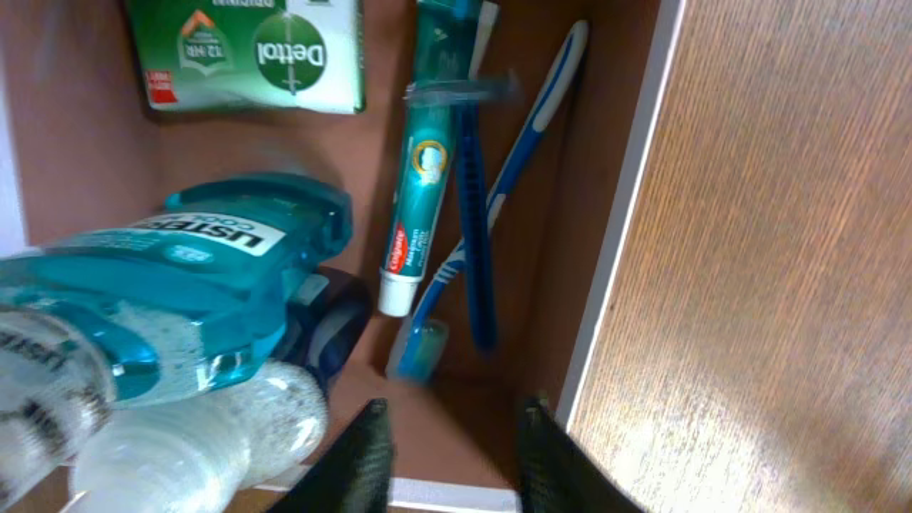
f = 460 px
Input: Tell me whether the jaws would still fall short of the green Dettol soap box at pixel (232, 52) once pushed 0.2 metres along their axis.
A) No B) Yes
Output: A
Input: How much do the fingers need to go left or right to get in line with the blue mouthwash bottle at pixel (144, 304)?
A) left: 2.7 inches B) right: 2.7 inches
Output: A
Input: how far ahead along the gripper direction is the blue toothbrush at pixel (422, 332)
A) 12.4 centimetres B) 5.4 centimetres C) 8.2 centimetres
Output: A
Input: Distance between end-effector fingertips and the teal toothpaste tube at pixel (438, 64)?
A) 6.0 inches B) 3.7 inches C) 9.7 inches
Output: A
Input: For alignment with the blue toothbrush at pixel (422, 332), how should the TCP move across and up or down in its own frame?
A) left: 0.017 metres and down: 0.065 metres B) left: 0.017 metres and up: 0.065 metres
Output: A
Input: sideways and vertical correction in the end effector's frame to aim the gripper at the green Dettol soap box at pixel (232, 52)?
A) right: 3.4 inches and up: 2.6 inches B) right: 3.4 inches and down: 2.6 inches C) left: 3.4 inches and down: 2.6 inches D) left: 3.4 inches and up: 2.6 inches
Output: D
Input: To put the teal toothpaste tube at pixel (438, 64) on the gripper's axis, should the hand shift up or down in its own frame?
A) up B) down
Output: A
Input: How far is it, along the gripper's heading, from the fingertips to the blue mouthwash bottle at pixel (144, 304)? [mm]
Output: 15 millimetres.
